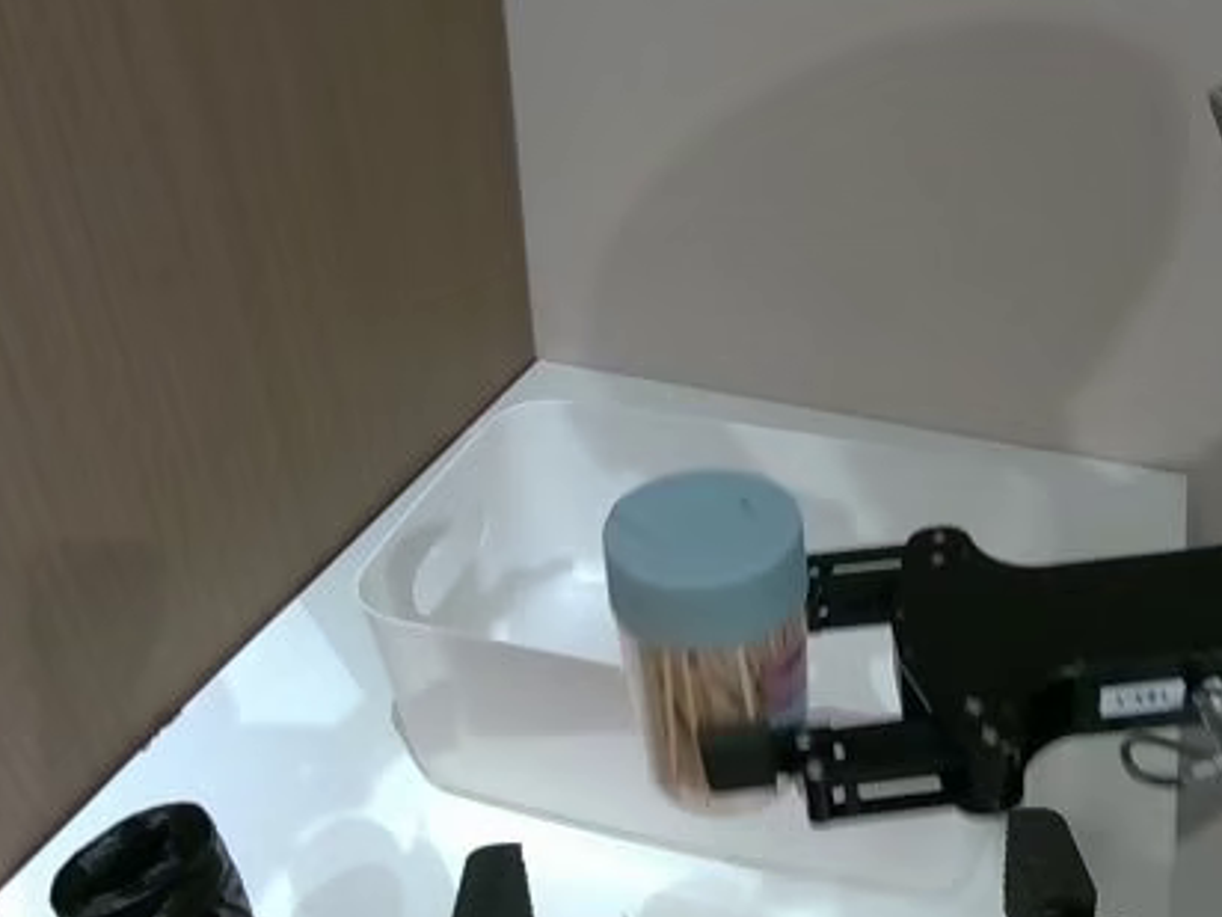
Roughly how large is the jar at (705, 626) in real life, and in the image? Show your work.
Real size ≈ 8.7 cm
Edges: (705, 473), (705, 808)
Size in pixels = 808 - 473 = 335 px
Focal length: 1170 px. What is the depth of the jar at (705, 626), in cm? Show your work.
Distance from the camera = focal length × real size / size in pixels = 1170 × 8.7 / 335 = 30.4 cm
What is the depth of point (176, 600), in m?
0.600
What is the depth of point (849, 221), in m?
0.784
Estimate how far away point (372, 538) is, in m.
0.740
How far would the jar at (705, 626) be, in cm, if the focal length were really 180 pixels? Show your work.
Distance from the camera = focal length × real size / size in pixels = 180 × 8.7 / 335 = 4.7 cm
